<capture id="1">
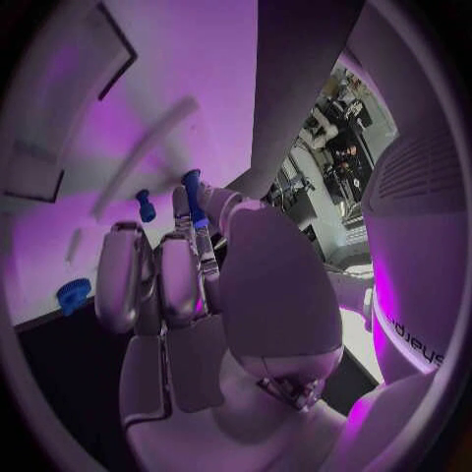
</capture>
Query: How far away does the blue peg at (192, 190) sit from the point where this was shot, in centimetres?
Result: 11.5 cm
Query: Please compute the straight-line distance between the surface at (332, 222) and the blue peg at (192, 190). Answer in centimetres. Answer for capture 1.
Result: 349.3 cm
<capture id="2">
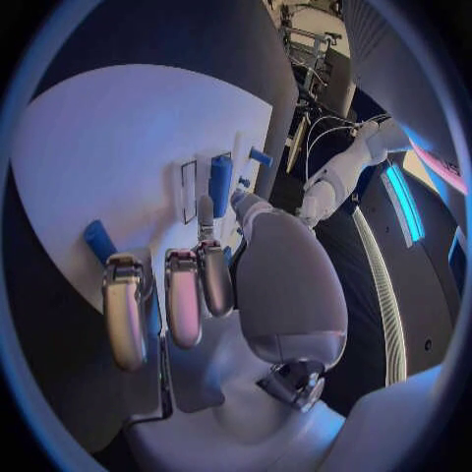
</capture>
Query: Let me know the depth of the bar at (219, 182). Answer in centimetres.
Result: 14.1 cm
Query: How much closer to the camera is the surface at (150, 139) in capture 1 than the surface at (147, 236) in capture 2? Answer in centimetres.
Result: 4.5 cm
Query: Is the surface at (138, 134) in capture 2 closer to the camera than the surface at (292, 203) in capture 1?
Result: Yes
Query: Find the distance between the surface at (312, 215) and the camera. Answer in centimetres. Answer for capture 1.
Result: 139.7 cm
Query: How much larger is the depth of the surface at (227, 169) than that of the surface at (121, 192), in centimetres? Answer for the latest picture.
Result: 6.4 cm
